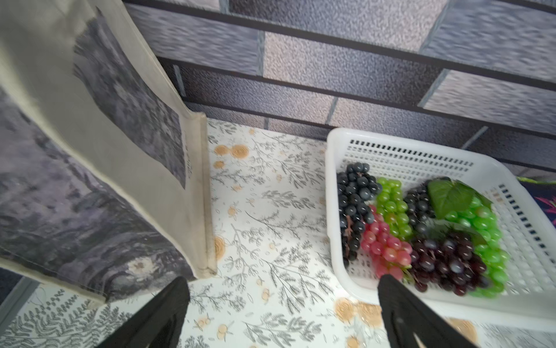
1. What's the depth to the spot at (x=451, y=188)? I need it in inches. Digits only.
14.0
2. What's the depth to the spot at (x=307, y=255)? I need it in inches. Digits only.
13.1
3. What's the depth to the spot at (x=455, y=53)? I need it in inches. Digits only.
13.5
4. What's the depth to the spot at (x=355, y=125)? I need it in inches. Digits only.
18.8
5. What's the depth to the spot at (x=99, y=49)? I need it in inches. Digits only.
8.7
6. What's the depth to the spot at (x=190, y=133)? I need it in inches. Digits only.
16.6
